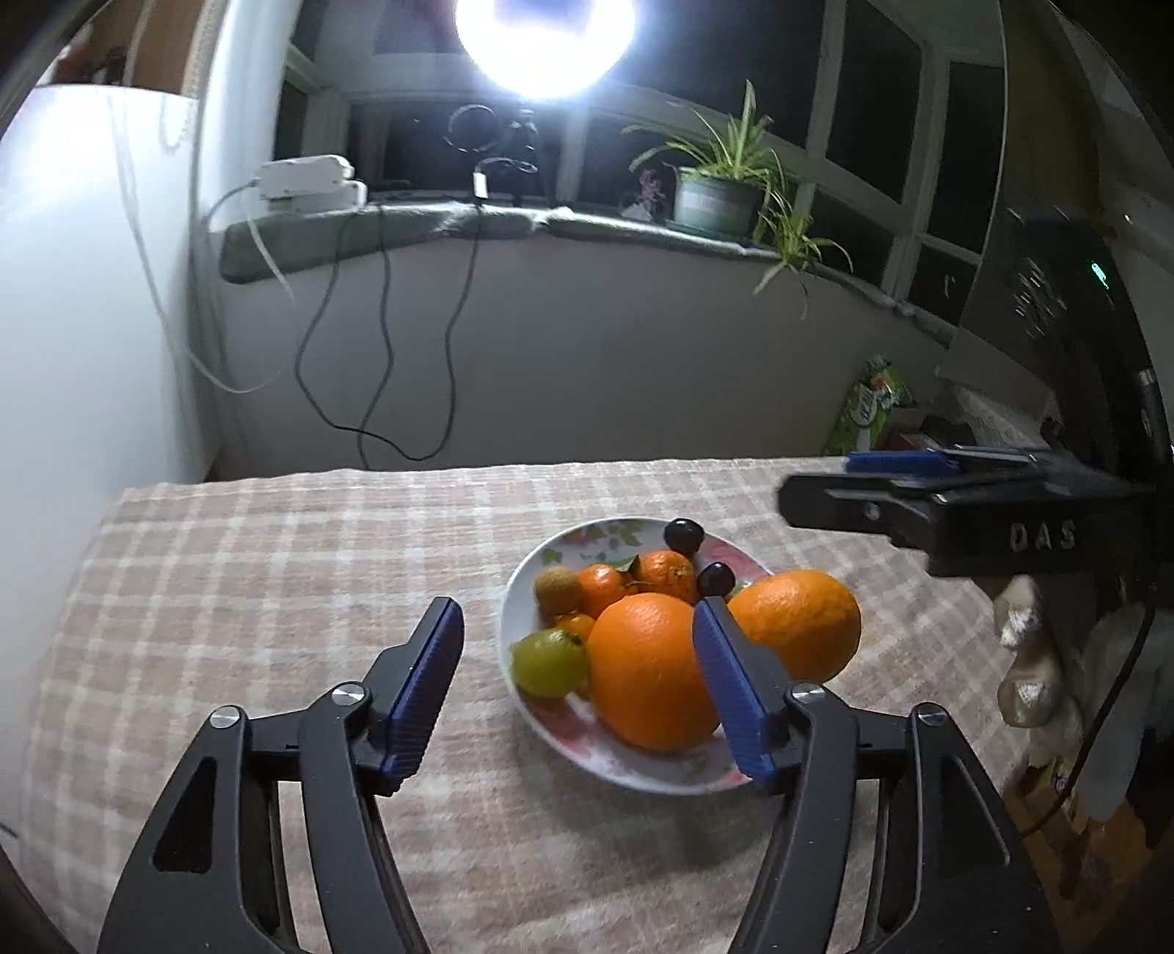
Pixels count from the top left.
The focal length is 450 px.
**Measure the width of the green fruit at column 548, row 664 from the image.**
3.3 cm.

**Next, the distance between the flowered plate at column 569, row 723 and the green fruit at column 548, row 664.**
3.2 cm.

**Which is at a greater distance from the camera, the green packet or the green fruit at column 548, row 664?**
The green packet.

